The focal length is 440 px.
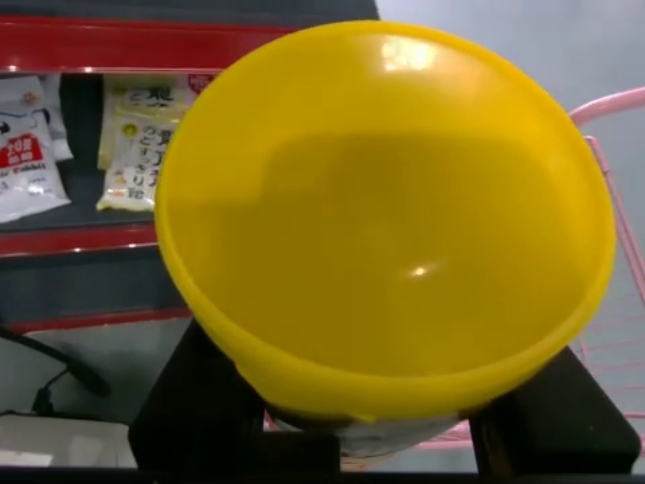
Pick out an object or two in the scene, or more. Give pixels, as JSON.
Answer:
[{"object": "red can", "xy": [383, 214]}]

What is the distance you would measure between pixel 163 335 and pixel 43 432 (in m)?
0.342

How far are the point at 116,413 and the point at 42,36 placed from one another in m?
0.963

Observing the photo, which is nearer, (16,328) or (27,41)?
(27,41)

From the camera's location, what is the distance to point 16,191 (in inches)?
26.11

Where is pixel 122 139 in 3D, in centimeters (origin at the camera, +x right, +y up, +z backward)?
(-32.1, 16.5, -71.5)

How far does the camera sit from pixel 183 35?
0.357 meters

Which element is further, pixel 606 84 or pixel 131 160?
pixel 606 84

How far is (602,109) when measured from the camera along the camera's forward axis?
1.803ft

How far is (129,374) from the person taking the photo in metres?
1.087

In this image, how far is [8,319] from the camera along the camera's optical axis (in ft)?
3.226

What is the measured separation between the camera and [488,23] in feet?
5.790

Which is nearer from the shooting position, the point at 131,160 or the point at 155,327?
the point at 131,160

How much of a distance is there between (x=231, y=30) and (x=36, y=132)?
477mm

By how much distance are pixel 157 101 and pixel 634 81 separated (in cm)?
192.5

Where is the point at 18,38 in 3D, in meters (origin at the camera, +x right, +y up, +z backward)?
(-0.228, 0.153, -0.332)

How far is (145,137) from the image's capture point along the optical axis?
28.56 inches

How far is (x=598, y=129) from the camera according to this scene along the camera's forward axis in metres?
1.648
